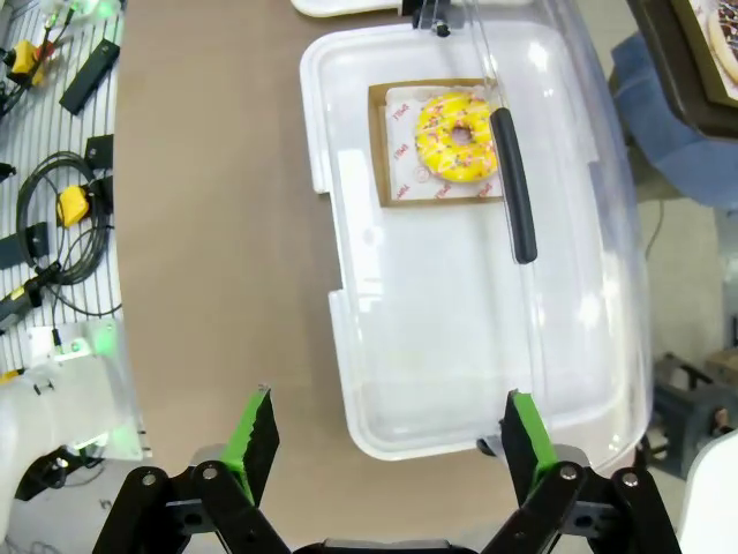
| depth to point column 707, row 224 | 101.6 cm |
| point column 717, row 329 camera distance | 103.1 cm |
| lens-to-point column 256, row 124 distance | 42.9 cm |
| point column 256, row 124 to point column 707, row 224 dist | 134.7 cm |
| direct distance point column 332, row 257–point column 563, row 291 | 24.9 cm |
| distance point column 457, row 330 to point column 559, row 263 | 13.4 cm |
